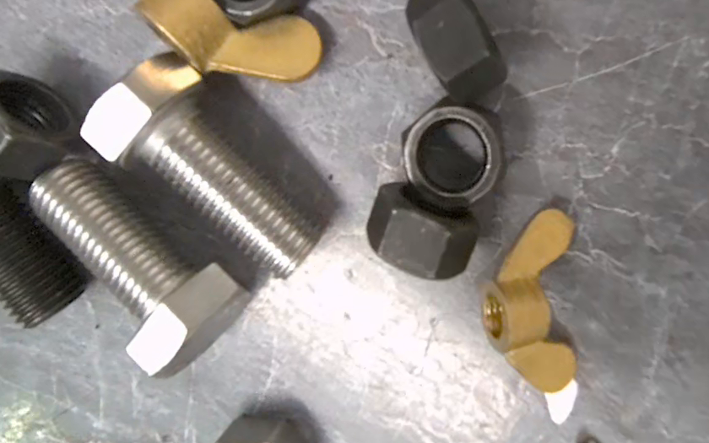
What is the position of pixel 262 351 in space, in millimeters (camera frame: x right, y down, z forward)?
(-21, 30, 154)

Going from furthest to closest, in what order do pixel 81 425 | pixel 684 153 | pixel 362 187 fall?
pixel 81 425
pixel 362 187
pixel 684 153

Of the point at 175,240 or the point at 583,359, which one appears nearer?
the point at 583,359

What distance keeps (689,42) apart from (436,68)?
0.056m

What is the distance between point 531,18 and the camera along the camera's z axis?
4.59 inches

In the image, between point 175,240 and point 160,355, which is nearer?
point 160,355

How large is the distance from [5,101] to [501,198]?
0.374ft

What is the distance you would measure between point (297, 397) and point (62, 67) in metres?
0.095

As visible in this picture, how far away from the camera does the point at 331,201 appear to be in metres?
0.140

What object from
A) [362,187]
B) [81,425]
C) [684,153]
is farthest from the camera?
[81,425]

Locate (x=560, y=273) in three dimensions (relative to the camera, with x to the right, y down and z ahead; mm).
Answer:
(48, 11, 128)

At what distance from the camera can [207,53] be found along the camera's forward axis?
12.4 cm

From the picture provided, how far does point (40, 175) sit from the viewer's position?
0.468 ft

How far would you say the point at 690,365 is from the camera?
12.4 centimetres

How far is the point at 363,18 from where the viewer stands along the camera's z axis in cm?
12.7

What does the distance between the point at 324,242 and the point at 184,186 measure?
0.110 feet

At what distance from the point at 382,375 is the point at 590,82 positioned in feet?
0.272

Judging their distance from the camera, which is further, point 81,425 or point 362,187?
point 81,425

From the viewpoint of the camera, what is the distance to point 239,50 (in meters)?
0.126

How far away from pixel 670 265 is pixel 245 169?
9.8 centimetres

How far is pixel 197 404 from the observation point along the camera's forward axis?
0.536 ft

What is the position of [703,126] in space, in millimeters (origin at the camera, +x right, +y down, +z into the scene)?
(76, -19, 111)

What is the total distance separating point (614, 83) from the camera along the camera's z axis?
115 millimetres
